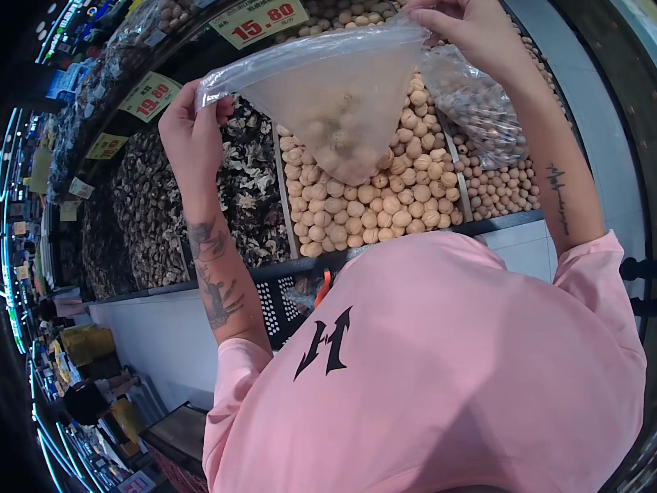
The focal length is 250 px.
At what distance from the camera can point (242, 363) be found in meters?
0.266

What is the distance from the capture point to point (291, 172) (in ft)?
1.805

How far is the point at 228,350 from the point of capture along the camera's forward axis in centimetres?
30.2

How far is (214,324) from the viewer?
32.2 cm

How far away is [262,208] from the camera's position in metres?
0.592

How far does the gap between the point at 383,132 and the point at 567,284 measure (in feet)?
1.190

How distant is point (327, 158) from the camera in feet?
1.411

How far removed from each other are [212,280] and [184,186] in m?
0.126

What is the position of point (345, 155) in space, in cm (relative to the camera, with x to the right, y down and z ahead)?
(3.3, -18.7, 49.1)

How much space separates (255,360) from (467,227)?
0.478 meters

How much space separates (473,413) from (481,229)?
455 mm

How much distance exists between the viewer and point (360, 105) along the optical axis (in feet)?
1.379

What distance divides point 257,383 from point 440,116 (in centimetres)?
57.4

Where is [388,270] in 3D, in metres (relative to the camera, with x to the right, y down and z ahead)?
(0.077, 0.032, 0.320)

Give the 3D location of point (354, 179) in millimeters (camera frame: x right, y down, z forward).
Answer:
(49, -128, 470)

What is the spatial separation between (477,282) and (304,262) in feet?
1.430

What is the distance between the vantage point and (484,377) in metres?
0.134

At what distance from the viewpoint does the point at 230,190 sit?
1.922 ft
